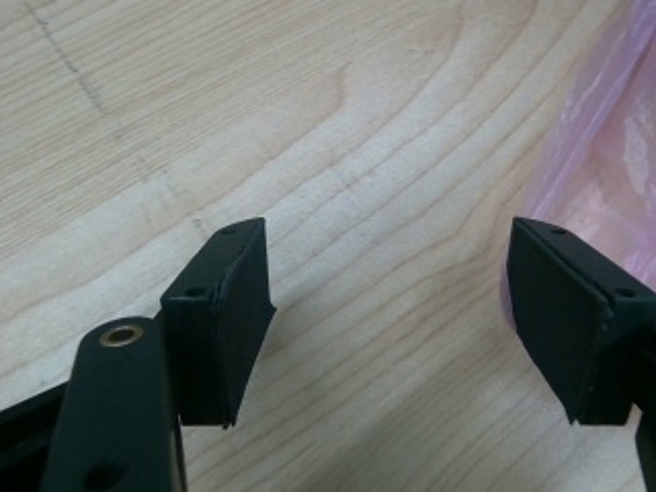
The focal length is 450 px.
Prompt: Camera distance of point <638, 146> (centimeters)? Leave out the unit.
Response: 11.7

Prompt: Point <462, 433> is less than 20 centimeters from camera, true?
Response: Yes

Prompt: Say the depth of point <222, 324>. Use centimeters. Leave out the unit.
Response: 7.2

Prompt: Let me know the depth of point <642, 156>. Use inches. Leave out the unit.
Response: 4.5

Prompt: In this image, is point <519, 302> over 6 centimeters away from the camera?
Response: Yes

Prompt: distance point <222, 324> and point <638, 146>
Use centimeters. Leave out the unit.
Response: 11.9

